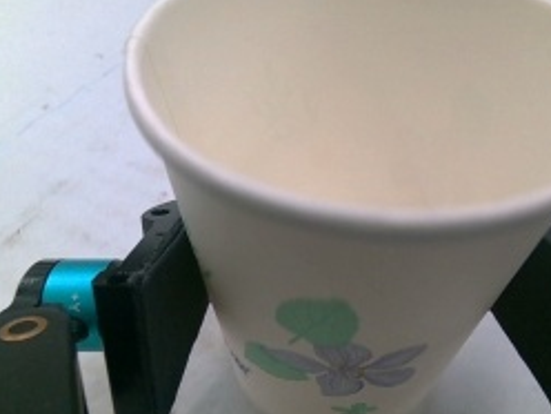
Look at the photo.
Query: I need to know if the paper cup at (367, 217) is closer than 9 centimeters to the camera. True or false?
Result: true
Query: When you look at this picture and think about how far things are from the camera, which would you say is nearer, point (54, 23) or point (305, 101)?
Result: point (305, 101)
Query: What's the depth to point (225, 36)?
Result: 8.0 centimeters
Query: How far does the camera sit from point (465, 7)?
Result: 7.9 centimeters
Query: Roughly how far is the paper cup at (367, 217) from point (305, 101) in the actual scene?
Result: 4.9 centimeters
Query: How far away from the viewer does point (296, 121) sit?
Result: 9.3 centimeters
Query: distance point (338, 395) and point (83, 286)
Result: 4.6 centimeters
